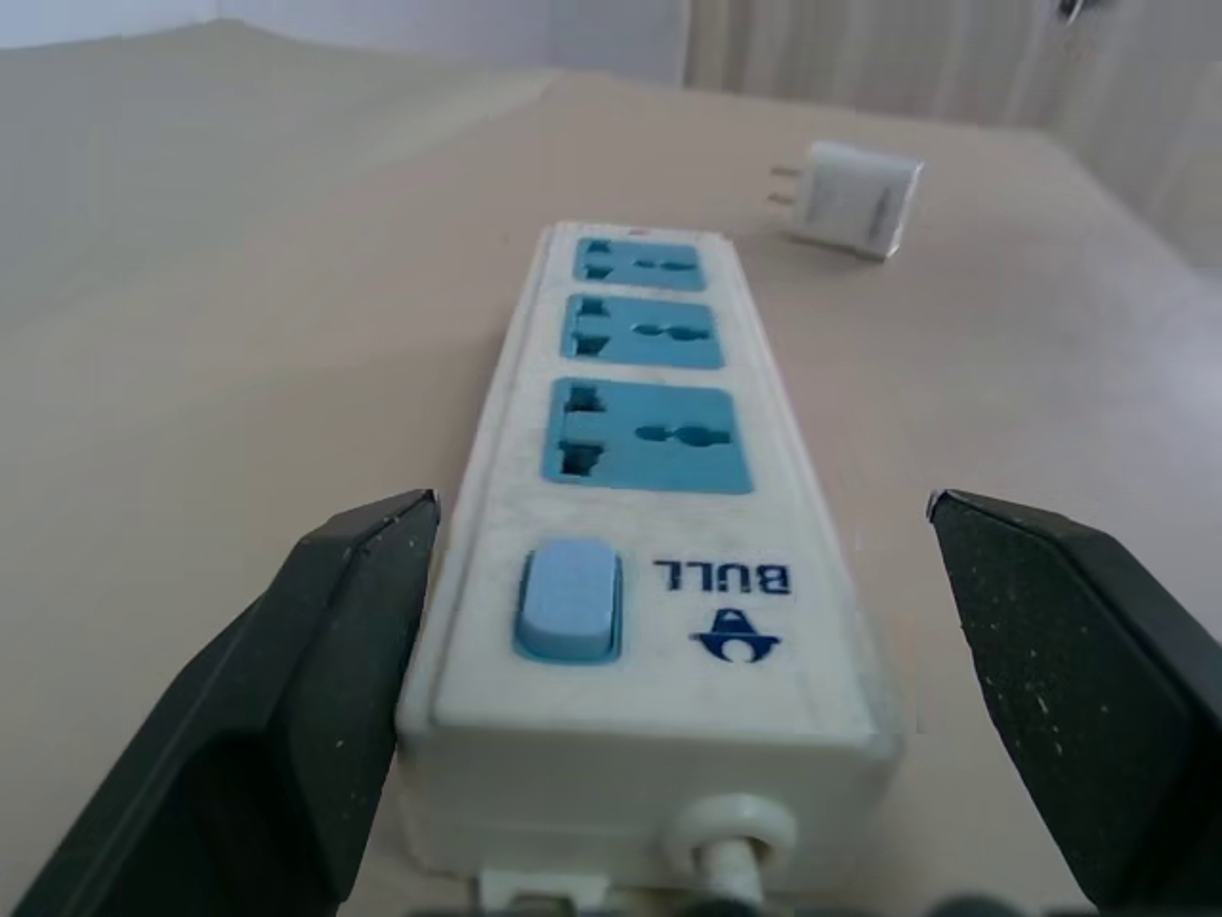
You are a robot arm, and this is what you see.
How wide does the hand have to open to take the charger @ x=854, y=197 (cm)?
About 4.8 cm.

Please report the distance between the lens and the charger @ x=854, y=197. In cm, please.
About 29.5 cm.

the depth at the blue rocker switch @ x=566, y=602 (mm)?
About 88 mm.

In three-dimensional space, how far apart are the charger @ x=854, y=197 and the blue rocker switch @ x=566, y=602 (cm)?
About 26.0 cm.

